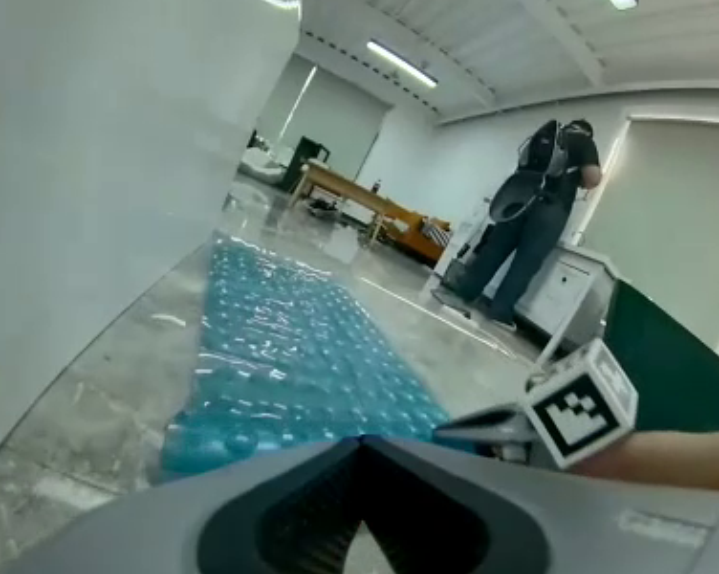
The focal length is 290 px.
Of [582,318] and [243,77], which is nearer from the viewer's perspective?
[243,77]

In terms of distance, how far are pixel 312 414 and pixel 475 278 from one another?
2134 millimetres

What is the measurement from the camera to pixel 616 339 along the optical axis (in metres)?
1.37

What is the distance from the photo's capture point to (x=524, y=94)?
11.222 ft

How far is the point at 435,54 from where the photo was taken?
3532mm

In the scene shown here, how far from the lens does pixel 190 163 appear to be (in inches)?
14.36

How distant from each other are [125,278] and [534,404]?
17.00 inches

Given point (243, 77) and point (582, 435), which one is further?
point (243, 77)

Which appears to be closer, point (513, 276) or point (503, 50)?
point (513, 276)

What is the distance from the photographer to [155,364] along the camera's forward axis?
265 mm

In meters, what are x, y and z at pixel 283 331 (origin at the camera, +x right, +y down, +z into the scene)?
(-0.126, 0.075, 0.471)

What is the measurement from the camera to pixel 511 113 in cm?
382.6

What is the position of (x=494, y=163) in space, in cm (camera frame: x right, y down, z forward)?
(196.2, -181.7, 391.0)

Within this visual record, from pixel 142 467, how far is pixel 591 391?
1.109ft

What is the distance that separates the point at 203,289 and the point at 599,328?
2678 millimetres

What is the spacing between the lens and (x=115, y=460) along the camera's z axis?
0.16 meters

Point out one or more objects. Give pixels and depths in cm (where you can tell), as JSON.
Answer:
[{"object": "person", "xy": [542, 205]}, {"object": "mat", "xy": [285, 351], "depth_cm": 42.0}]

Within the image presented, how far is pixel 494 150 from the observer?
3972mm
